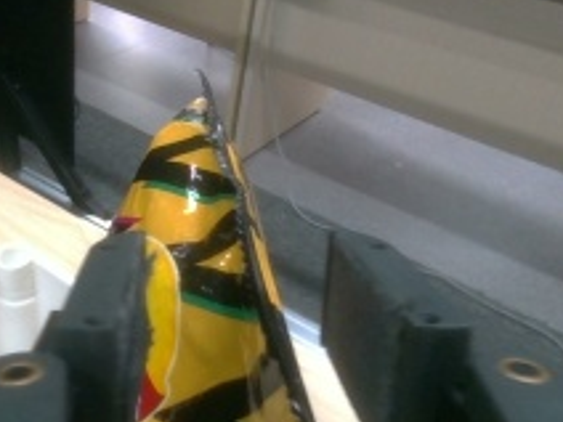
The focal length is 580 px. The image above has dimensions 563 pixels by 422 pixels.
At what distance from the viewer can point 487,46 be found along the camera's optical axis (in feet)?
4.357

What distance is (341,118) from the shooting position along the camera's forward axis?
216.8cm

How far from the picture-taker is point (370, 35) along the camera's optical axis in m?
1.422

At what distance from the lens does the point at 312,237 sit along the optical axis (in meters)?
1.555

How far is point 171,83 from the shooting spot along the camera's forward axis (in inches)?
84.12

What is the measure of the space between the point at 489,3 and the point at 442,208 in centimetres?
66.0

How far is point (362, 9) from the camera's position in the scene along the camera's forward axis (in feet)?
4.594

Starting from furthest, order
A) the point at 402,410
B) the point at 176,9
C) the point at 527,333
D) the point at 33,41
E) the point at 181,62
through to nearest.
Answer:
the point at 181,62 > the point at 176,9 > the point at 527,333 > the point at 33,41 > the point at 402,410

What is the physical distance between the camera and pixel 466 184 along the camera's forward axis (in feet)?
6.382

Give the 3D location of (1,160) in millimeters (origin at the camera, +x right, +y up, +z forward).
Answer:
(-725, 133, 1409)

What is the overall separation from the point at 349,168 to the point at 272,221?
0.417 m

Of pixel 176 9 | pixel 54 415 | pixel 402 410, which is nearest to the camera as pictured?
pixel 54 415

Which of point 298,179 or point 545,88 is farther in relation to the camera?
point 298,179

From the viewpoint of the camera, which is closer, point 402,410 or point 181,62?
point 402,410

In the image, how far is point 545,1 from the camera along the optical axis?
1246 mm

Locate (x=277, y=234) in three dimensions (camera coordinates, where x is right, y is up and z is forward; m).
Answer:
(-0.015, -0.064, 1.539)

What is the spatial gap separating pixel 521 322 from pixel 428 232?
0.343m

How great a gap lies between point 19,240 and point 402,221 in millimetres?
1398

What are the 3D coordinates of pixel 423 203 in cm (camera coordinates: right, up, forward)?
(41.0, 2.0, 180.6)

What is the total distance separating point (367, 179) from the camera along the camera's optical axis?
1846 millimetres

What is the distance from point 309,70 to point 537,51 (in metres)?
0.510

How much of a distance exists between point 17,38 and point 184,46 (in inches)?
50.43

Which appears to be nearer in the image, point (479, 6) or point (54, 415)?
point (54, 415)
